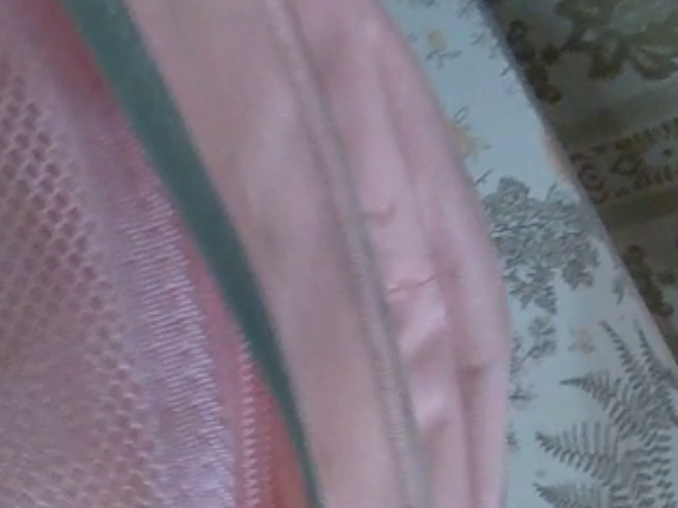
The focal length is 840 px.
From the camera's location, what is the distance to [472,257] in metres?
0.204

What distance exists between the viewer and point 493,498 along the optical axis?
0.683 ft

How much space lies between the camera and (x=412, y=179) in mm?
197

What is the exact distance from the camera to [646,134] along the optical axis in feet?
1.432

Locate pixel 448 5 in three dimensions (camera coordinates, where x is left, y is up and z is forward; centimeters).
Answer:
(-4.5, 10.3, 35.6)

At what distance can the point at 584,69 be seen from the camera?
1.438 feet

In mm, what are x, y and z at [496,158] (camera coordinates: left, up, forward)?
(-65, 40, 354)

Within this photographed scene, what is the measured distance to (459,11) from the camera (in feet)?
1.183

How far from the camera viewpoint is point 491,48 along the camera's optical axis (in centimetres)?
37.0

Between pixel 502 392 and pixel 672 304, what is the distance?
0.307 meters

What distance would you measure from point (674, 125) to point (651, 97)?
1.8 cm

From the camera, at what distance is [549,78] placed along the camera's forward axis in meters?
0.452

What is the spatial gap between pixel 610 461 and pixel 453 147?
0.212 metres

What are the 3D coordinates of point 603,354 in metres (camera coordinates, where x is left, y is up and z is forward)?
(-0.117, -0.045, 0.374)

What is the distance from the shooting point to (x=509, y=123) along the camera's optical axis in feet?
1.197
